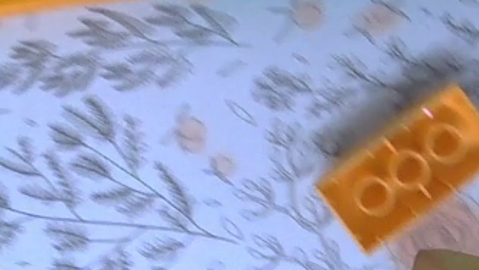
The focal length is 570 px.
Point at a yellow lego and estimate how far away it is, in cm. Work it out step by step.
Pixel: (442, 143)
Edges: (384, 132), (437, 202)
Apparent size = sqrt((437 - 384)**2 + (202 - 132)**2) = 88 px
Actual size ~ 3.2 cm
Depth = focal length * actual size / apparent size = 570 * 3.2 / 88 = 20.7 cm
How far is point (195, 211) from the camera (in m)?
0.23
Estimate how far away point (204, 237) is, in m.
0.23
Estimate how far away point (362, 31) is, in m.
0.23
